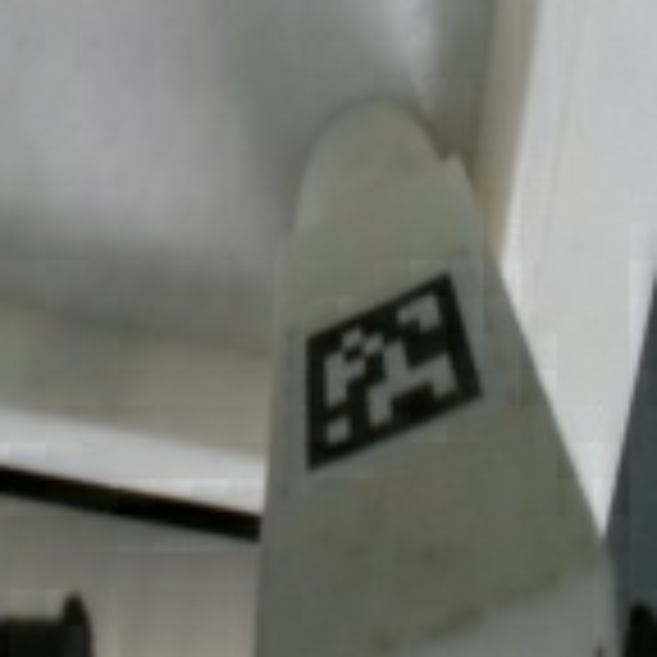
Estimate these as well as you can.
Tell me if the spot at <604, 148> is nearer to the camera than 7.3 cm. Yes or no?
no

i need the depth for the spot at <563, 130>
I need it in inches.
4.9 in

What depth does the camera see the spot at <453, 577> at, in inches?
2.6 in

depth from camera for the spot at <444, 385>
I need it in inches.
3.3 in

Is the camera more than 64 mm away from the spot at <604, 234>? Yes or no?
yes

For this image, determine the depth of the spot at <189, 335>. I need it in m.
0.158 m

